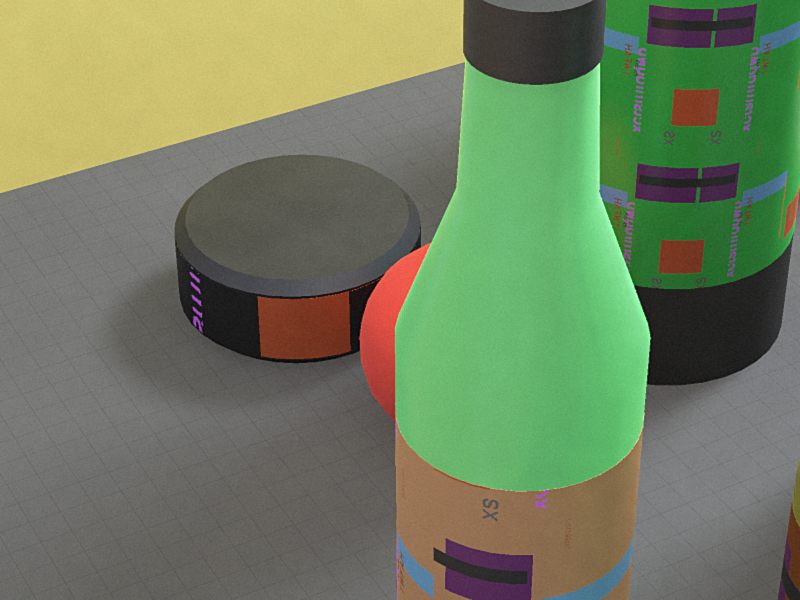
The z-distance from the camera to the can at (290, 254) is 69 cm.
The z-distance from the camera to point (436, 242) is 47 cm.
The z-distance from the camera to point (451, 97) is 84 cm.
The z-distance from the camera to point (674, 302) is 67 cm.
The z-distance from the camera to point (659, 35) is 61 cm.
